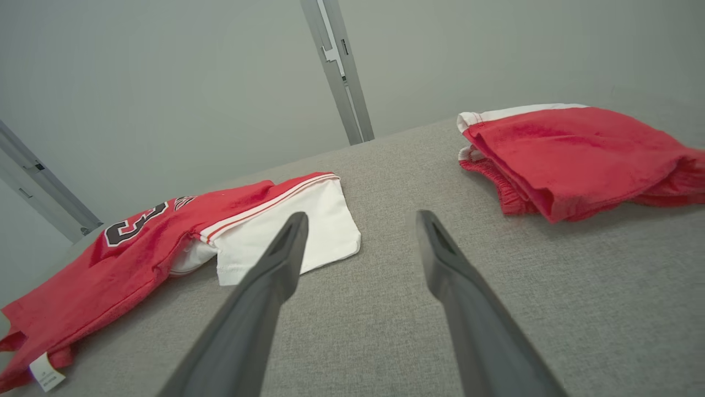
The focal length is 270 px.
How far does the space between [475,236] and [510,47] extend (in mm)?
639

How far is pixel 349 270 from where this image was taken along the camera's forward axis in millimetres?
239

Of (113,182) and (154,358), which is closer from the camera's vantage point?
(154,358)

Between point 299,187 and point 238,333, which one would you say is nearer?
point 238,333

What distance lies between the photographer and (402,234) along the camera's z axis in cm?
25.5

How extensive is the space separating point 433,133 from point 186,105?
68.4 cm

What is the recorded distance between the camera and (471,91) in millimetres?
705

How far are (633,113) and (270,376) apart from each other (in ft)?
1.56

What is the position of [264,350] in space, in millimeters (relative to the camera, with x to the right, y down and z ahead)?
(-22, 39, 68)

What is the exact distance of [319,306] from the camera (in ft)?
0.73

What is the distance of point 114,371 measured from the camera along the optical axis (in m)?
0.23

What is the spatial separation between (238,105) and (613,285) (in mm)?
807

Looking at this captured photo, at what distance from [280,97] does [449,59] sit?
0.44m

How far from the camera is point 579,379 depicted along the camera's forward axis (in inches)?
5.65

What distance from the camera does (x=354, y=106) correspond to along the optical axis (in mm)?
738

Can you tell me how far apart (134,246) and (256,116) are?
0.56 metres

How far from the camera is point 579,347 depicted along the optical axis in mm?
154

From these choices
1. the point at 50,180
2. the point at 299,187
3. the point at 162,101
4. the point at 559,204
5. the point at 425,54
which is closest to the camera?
the point at 559,204

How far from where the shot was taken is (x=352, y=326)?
20.1 cm

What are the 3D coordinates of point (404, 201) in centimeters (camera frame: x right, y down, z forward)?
(5.6, 0.5, 29.1)

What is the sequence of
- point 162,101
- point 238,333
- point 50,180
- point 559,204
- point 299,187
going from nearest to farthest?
1. point 238,333
2. point 559,204
3. point 299,187
4. point 162,101
5. point 50,180

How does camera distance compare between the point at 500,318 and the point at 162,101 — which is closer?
the point at 500,318

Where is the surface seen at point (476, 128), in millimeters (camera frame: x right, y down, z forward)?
(123, -68, 268)
